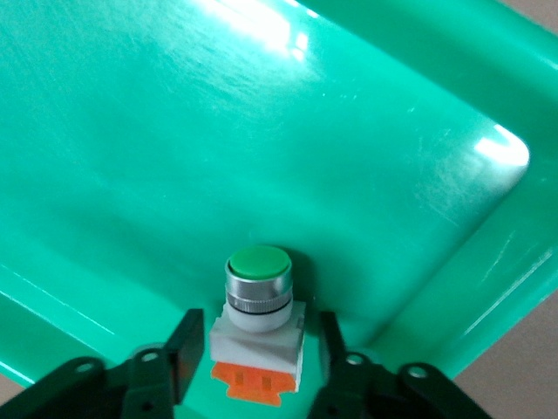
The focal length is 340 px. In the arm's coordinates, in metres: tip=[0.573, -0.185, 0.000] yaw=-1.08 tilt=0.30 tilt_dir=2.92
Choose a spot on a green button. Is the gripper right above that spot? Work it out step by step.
Green button: pixel (257, 327)
Spot straight below the gripper: (260, 341)
Offset right in the picture ≈ 0.006 m
Offset up in the picture ≈ 0.025 m
Picture right, in the arm's axes = (cos(yaw), sin(yaw)) = (cos(-1.08), sin(-1.08)) = (0.471, -0.882)
Picture up, in the arm's axes = (-sin(yaw), cos(yaw)) = (0.882, 0.471)
Move = offset right × picture right + offset up × picture up = 0.006 × (0.471, -0.882) + 0.025 × (0.882, 0.471) = (0.025, 0.006) m
New position = tip + move = (0.573, -0.185) + (0.025, 0.006) = (0.598, -0.179) m
Length of the move = √(0.025² + 0.006²) = 0.026 m
Lined up (within 0.02 m)? 0.026 ≥ 0.02, so no
